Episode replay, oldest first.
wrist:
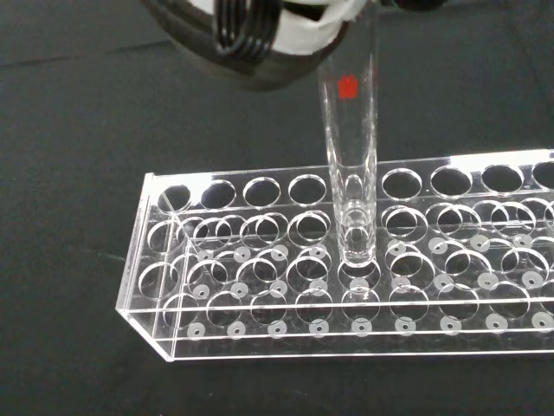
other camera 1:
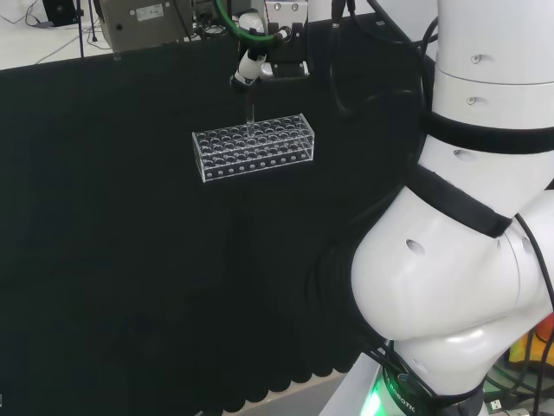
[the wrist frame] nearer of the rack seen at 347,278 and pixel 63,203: The rack seen at 347,278.
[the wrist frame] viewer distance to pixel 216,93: 0.43 meters.
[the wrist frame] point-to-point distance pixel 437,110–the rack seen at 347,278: 0.16 meters.
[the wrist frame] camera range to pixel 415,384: 0.28 meters.
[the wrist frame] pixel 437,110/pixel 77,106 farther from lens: Pixel 77,106.
